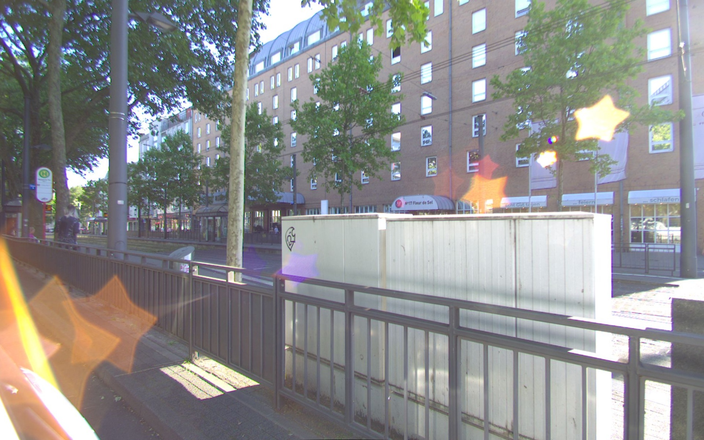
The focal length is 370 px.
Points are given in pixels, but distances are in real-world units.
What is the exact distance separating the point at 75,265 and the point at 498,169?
90.3 ft

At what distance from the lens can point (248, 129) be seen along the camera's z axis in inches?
178

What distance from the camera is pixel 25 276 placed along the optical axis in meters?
10.1

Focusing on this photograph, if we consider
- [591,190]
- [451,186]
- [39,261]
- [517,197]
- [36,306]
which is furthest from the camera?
[451,186]

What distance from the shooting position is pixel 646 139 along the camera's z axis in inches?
876

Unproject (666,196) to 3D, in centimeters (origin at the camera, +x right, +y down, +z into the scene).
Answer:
(1858, -124, 2129)

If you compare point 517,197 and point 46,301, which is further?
point 517,197

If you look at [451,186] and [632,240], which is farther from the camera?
[451,186]

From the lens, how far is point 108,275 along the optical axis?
5.54 m

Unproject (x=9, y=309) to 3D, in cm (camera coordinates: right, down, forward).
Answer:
(-615, 161, 668)

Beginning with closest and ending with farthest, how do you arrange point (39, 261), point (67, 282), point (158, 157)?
point (67, 282) → point (39, 261) → point (158, 157)

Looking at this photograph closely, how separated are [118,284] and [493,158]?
28.1 meters

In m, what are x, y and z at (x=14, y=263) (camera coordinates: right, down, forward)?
(-13.08, 1.69, 14.39)

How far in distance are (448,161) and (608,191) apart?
11550 millimetres

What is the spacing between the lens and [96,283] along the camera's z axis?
19.9ft

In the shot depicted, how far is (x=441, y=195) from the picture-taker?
3153 centimetres

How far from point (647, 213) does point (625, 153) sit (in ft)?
20.1

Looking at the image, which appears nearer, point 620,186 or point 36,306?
point 36,306

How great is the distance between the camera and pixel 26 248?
452 inches

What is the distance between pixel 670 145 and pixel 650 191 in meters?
2.75

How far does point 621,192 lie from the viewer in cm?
2298

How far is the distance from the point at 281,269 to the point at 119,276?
29.2 feet

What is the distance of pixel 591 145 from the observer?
11041mm
